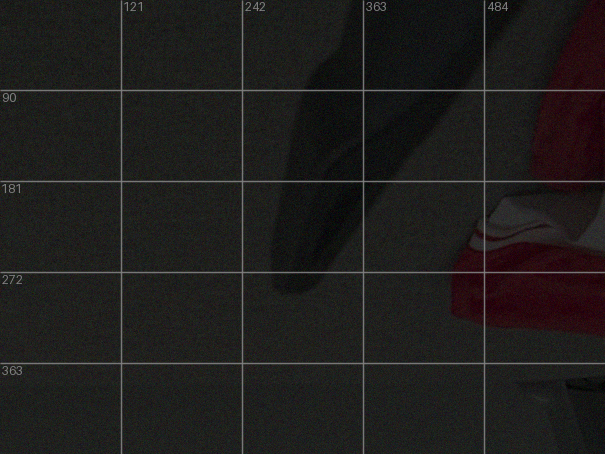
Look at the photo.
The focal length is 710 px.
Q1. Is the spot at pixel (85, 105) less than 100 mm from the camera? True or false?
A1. false

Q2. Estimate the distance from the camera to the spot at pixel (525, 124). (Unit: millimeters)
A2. about 302 mm

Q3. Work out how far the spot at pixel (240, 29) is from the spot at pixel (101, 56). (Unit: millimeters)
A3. about 50 mm

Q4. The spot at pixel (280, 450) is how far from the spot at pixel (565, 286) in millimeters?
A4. about 414 mm

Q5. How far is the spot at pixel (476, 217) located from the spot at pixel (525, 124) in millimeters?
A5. about 54 mm

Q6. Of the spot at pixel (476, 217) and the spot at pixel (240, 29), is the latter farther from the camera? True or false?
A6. false

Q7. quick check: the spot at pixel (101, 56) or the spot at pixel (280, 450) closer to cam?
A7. the spot at pixel (101, 56)

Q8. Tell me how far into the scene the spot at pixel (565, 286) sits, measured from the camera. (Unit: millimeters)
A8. about 341 mm

